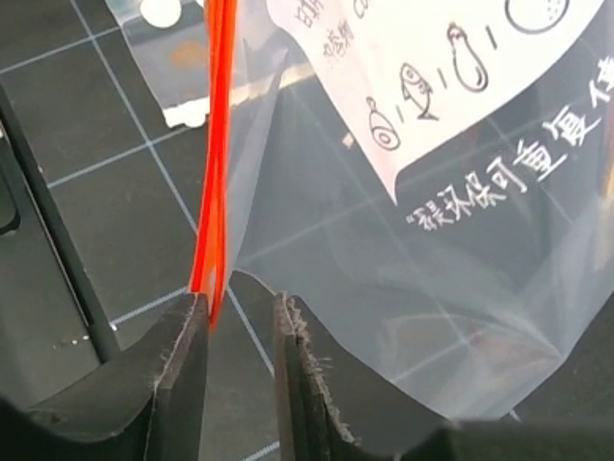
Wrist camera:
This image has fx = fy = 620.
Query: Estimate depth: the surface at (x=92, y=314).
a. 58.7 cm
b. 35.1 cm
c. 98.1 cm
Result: b.
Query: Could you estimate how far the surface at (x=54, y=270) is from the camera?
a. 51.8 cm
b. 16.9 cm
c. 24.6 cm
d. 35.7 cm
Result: d.
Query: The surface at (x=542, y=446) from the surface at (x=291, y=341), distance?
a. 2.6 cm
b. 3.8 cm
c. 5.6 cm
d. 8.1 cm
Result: d.
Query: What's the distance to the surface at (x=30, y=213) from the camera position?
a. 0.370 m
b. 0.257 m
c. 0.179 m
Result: a.
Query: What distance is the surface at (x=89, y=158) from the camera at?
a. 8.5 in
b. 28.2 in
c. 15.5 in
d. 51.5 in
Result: c.
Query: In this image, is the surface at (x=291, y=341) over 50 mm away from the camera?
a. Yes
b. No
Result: a.
